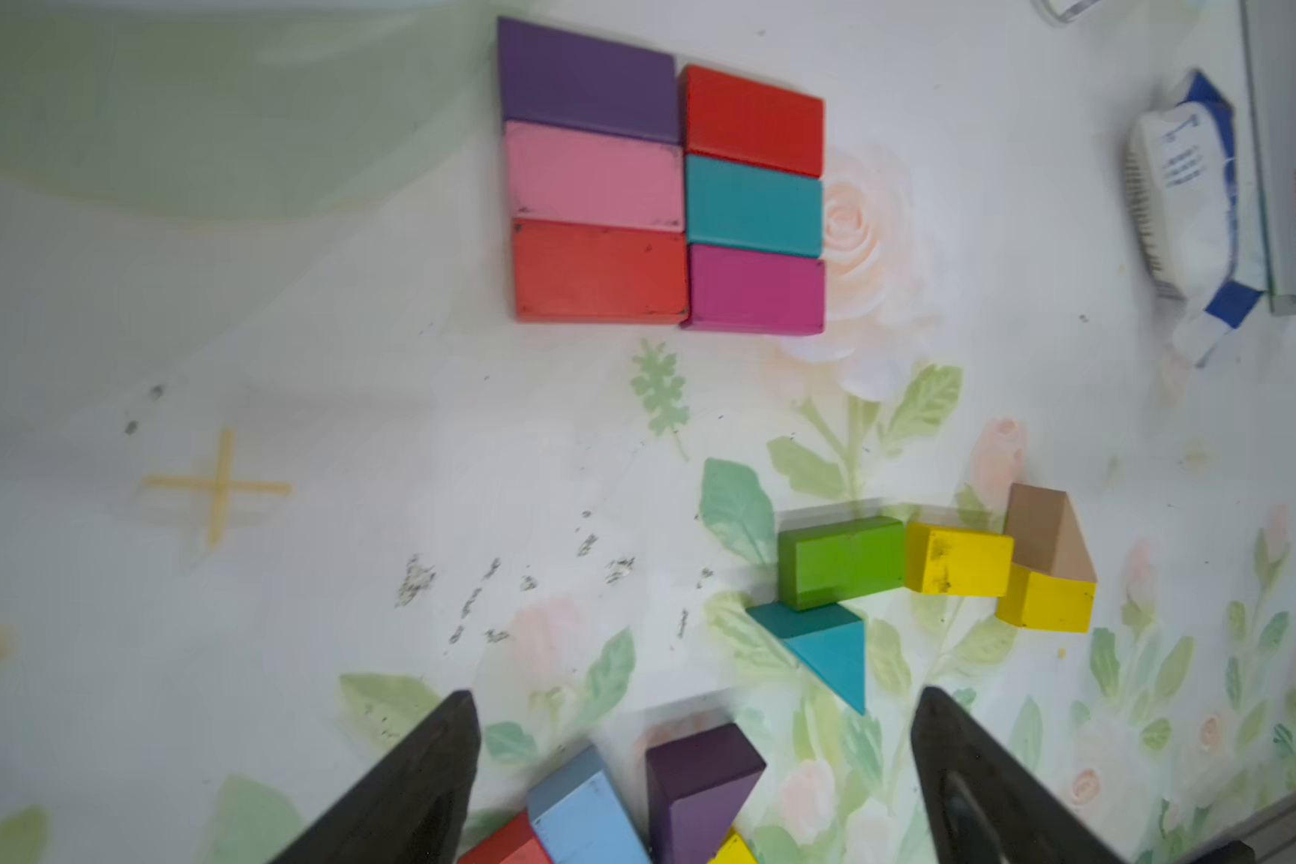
* **the red rectangle located at (750,123) aperture needed:** 0.031 m
